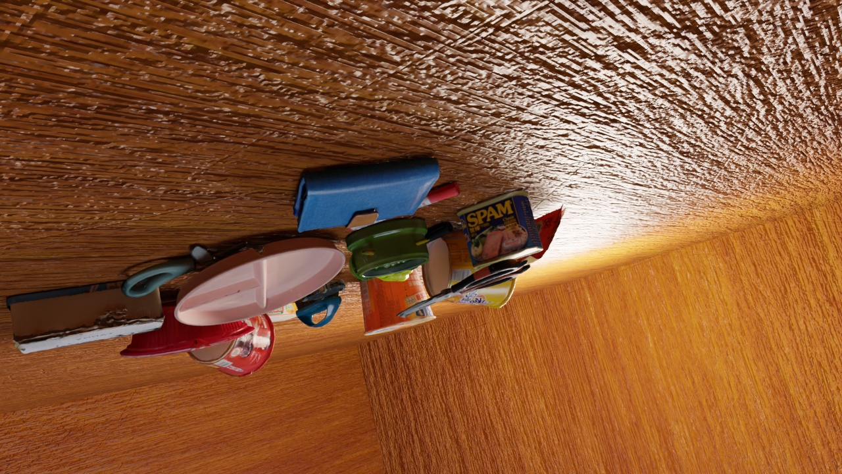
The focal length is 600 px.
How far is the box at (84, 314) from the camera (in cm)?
76.6
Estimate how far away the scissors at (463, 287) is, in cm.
88.3
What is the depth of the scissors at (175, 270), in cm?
76.3
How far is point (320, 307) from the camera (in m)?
1.19
